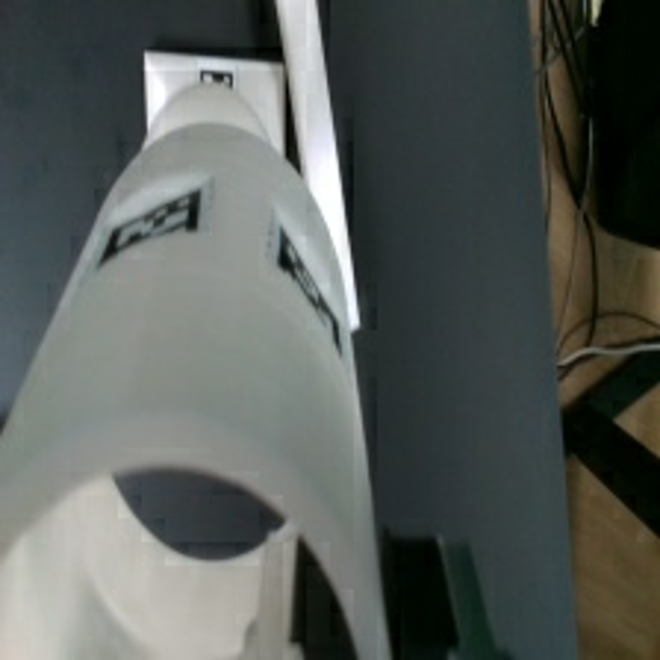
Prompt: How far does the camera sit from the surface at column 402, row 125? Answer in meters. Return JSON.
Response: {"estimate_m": 0.331}

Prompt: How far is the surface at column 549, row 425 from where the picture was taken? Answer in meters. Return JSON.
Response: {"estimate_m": 0.389}

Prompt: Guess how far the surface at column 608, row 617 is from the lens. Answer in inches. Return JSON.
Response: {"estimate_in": 54.5}

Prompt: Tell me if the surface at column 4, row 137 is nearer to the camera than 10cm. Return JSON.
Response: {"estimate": false}

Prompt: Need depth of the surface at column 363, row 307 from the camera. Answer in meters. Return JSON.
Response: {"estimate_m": 0.341}

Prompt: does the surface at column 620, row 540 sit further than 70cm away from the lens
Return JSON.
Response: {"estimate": true}

